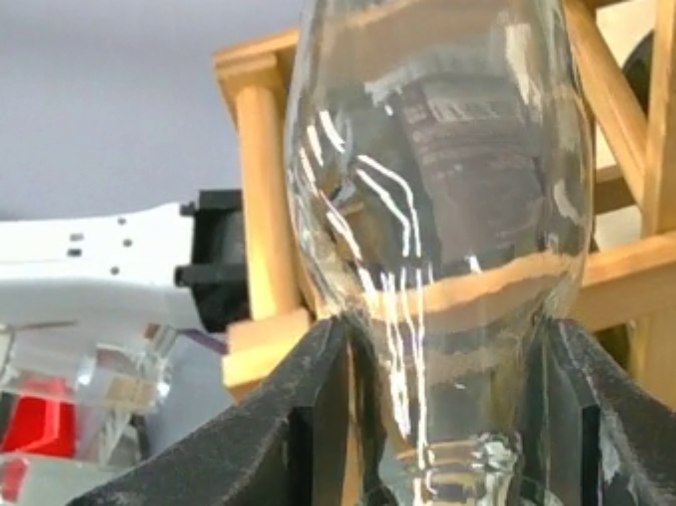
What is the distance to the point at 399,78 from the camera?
159 mm

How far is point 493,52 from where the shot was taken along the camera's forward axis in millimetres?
163

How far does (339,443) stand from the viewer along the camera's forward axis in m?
0.114

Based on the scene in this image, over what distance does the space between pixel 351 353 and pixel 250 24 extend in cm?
64.6

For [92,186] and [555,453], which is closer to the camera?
[555,453]

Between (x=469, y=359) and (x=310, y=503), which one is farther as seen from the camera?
(x=469, y=359)

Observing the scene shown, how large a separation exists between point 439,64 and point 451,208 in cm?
3.3

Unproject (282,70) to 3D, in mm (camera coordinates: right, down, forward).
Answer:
(-17, -58, 281)

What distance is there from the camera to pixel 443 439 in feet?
0.413

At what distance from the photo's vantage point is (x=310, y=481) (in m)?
0.094

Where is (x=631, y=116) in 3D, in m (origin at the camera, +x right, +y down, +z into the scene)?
(0.079, -0.037, 0.225)

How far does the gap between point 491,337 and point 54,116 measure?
27.42 inches

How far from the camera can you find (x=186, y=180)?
2.731 ft

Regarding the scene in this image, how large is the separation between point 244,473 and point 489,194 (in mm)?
76

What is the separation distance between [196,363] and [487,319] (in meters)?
0.808

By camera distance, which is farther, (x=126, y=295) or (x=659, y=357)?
(x=126, y=295)

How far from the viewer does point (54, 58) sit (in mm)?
733

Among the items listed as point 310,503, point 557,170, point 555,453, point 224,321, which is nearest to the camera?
point 310,503

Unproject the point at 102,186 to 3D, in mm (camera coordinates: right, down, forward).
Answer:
(-209, -61, 821)

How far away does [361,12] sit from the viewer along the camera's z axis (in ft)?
0.568

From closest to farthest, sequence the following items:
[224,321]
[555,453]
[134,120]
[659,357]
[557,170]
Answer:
[555,453] < [557,170] < [659,357] < [224,321] < [134,120]

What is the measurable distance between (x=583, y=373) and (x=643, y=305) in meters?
0.098

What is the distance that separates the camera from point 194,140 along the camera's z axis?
80.5 cm
